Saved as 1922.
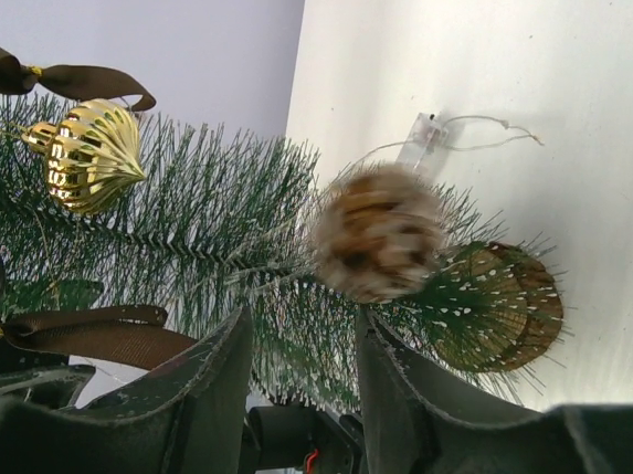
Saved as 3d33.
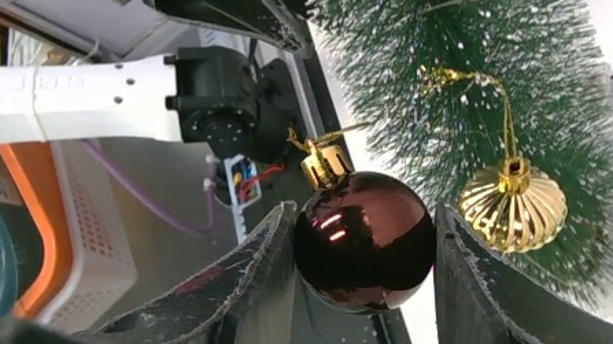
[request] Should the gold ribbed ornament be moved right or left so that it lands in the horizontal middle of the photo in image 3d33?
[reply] left
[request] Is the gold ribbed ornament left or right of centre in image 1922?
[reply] left
